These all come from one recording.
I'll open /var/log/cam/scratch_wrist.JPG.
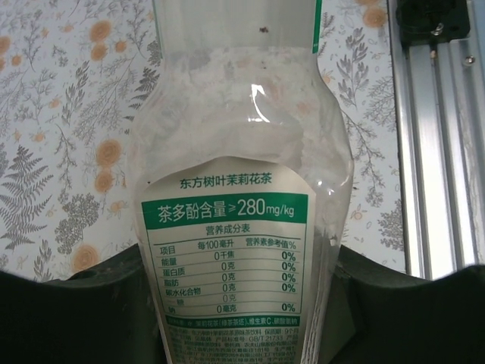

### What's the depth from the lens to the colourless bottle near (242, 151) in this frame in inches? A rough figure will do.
3 in

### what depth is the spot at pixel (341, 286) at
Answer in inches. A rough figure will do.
3 in

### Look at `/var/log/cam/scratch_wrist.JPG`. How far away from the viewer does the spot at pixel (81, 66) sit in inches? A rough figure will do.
18 in

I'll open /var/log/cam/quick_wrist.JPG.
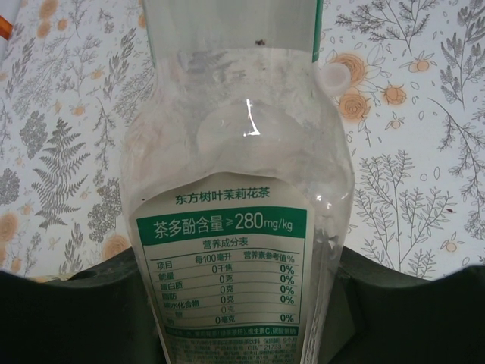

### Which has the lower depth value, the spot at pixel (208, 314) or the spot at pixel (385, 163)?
the spot at pixel (208, 314)

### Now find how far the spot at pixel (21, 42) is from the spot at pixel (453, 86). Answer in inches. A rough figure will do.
25 in

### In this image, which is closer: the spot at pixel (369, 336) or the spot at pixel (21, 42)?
the spot at pixel (369, 336)

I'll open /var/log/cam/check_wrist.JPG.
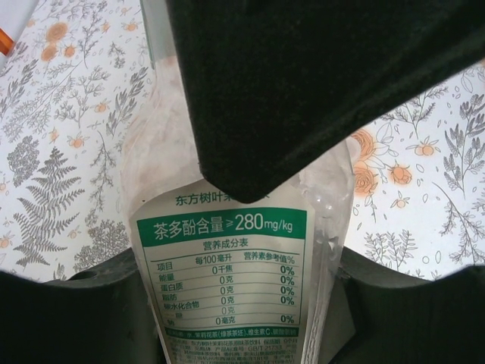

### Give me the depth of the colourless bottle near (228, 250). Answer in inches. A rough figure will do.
3 in

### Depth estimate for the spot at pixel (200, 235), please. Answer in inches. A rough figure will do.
3 in

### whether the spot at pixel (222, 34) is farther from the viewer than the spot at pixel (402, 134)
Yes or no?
no

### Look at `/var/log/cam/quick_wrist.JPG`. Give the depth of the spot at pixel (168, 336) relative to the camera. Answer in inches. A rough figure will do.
3 in

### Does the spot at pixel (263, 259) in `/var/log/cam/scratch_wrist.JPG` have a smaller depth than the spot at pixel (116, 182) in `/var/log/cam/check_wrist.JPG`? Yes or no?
yes

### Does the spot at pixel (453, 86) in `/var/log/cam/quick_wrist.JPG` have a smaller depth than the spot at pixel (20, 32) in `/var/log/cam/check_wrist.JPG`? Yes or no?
yes

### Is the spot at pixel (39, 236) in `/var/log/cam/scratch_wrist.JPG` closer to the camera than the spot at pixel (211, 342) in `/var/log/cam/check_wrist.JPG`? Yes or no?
no

